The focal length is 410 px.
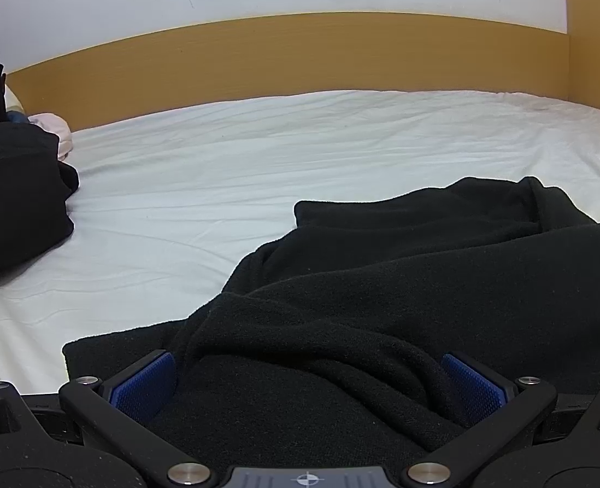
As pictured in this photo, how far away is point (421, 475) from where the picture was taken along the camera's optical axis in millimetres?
59

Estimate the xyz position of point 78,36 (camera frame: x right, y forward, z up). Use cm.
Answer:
(-53.3, 79.0, 50.0)

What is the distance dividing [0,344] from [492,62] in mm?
1127

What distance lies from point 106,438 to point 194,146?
55.2 cm

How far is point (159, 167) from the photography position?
0.52m

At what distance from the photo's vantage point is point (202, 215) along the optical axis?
0.37m

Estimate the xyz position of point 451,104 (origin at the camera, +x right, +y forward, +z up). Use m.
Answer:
(0.311, 0.772, 0.290)

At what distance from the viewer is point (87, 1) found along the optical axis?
756 millimetres

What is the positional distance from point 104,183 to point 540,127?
0.70 m

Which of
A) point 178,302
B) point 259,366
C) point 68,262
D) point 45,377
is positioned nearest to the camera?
point 259,366

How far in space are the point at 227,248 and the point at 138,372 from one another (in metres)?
0.21

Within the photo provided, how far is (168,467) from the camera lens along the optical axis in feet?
0.20

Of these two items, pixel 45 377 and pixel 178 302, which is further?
pixel 178 302

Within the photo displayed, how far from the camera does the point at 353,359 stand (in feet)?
0.44

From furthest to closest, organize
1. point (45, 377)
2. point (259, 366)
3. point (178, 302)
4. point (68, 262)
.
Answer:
point (68, 262)
point (178, 302)
point (45, 377)
point (259, 366)

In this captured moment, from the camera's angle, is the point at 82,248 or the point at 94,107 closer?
the point at 82,248

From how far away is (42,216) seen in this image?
0.33 meters

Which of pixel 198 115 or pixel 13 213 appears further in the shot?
pixel 198 115

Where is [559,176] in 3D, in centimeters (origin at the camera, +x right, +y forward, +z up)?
(30.4, 40.8, 8.1)

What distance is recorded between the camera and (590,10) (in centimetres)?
76.1

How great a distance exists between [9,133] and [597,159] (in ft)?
2.40

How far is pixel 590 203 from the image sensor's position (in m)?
0.34

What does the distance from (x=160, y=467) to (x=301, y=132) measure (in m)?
0.58
